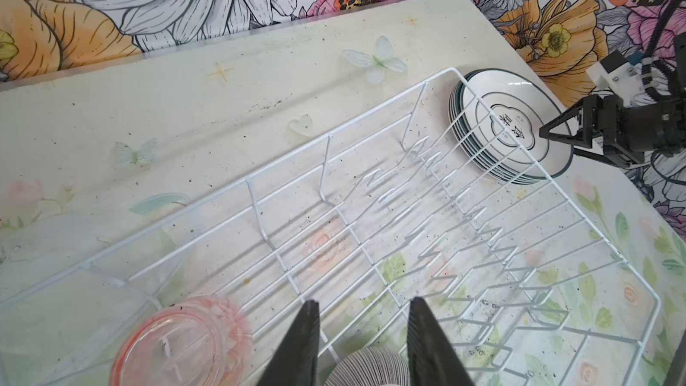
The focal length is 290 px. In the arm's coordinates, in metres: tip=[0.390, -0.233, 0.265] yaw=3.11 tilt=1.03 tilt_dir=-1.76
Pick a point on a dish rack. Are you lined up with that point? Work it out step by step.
Dish rack: pixel (371, 221)
Where the gripper would land if lowered straight down: (300, 333)
Gap right in the picture ≈ 0.078 m
Gap up in the picture ≈ 0.118 m
Picture right, in the arm's axes = (cos(yaw), sin(yaw)) = (cos(3.11), sin(3.11)) = (-1.000, 0.032)
Picture up, in the arm's axes = (-sin(yaw), cos(yaw)) = (-0.032, -1.000)
Move = gap right × picture right + gap up × picture up = 0.078 × (-1.000, 0.032) + 0.118 × (-0.032, -1.000) = (-0.082, -0.116) m
Goal = tip + move = (0.390, -0.233) + (-0.082, -0.116) = (0.308, -0.349) m
Length of the move = √((-0.082)² + (-0.116)²) = 0.142 m
Lined up (within 0.02 m)? 0.142 ≥ 0.02, so no
